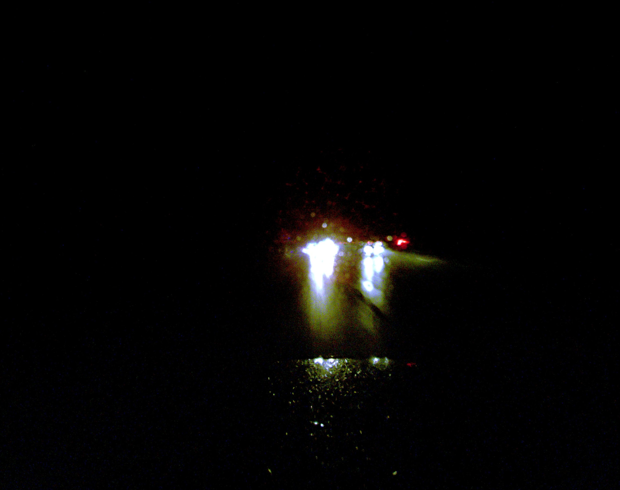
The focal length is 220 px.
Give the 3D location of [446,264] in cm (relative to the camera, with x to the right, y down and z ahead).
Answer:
(949, 115, 1521)

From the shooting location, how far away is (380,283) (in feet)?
28.2

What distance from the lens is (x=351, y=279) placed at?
9.75m

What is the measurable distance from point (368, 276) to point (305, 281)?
3.09 metres

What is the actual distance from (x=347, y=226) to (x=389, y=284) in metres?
6.53

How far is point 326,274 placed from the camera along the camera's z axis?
37.6 ft

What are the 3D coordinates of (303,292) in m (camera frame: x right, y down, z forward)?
(-0.26, 1.56, 7.50)

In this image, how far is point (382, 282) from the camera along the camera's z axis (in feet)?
29.1

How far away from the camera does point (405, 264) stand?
51.5ft

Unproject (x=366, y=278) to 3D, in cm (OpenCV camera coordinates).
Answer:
(259, 143, 1014)

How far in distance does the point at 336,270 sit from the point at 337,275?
2.14 metres

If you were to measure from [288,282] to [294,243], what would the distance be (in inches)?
2233

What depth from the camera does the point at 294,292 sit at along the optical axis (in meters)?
7.45

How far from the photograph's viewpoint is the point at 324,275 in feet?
36.4

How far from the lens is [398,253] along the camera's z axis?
24774 millimetres

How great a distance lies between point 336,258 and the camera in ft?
74.3

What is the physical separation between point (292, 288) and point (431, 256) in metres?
15.1
